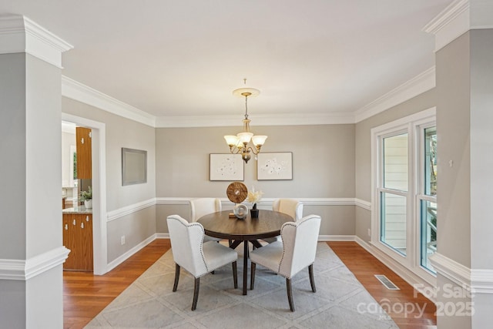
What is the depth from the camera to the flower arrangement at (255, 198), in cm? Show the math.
Edge pixels: (258, 190), (251, 209)
Real span across the line of sight ≈ 27.6 cm
Apparent span = √((258 - 251)² + (209 - 190)²) = 20 px
Focal length ≈ 230 px
Depth = focal length × real span / apparent span = 230 × 27.6 / 20 = 317.4 cm
